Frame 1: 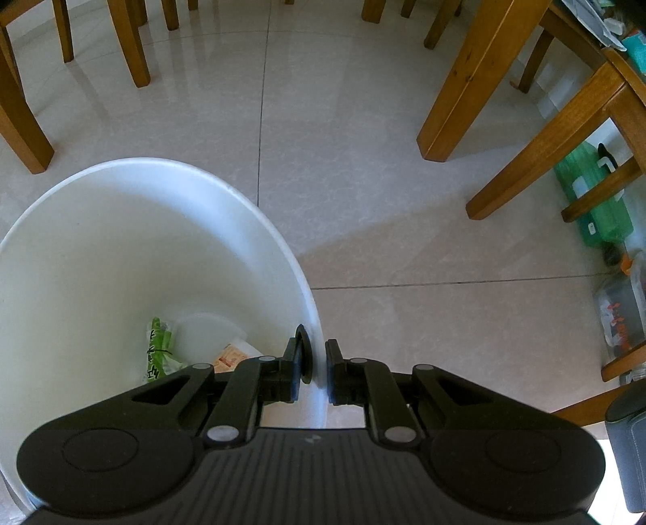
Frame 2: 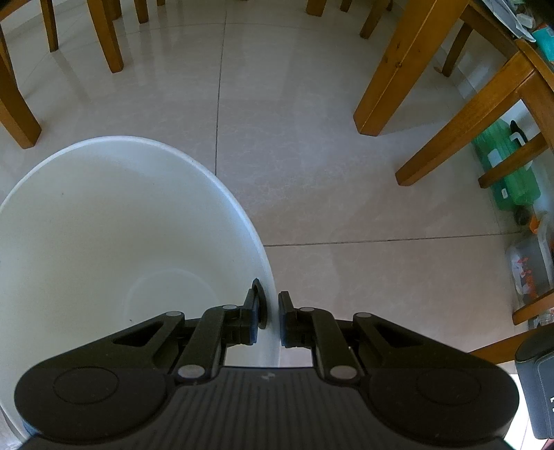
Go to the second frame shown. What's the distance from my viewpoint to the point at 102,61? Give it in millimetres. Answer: I'd say 491 mm.
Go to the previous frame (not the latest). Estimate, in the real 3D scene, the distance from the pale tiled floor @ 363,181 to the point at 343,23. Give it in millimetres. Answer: Approximately 565 mm.
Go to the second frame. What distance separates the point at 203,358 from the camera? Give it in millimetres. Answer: I'd say 61 mm.
